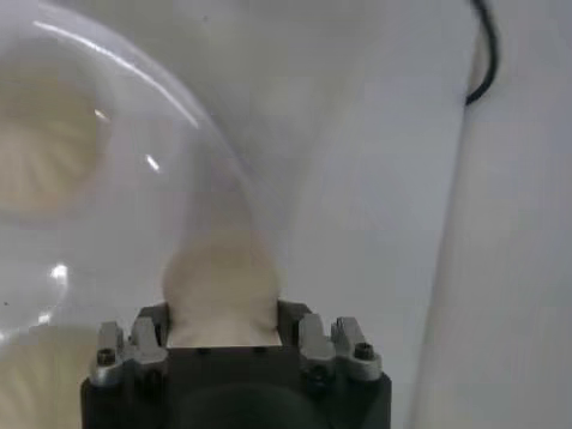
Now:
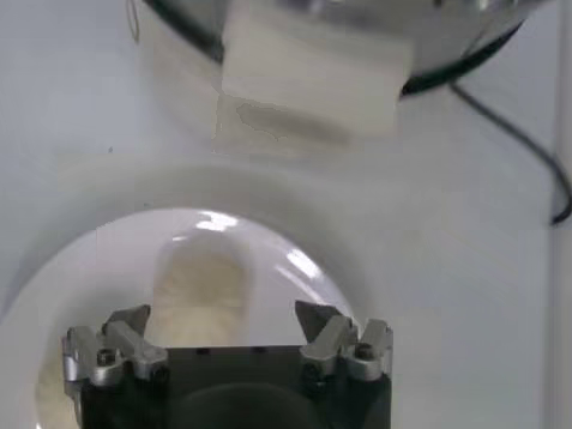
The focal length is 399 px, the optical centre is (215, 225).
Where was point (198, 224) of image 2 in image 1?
[30, 17]
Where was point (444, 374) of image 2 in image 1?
[344, 250]
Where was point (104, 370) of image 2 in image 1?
on the gripper
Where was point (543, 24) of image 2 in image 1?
out of view
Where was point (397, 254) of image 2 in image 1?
[305, 106]
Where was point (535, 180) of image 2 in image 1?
[461, 40]
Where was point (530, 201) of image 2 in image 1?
[453, 64]
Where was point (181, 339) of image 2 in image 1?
[7, 190]
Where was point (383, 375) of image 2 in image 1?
on the gripper
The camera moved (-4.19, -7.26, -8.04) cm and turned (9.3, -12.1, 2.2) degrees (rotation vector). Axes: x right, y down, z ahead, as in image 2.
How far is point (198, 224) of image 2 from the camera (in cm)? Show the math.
In image 1: (30, 17)
Lens distortion: small
Without the rotation = (30, 17) rotated by (-9.3, 12.1, -2.2) degrees = (127, 109)
Shift in y = 109 − 224 = -115 px
Pixels from centre = 109 − 225 = -116 px
Depth = (focal length × move down − pixels from centre × move ahead) / shift = (399 × (-7.26) − (-116) × (-8.04)) / (-115) = (-2896.74 − 932.64) / (-115) = -3829.38 / (-115) = 33.3 cm
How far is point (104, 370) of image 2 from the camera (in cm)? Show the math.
In image 1: it moves with the camera, so can't triangulate
Depth ≈ 13.9 cm
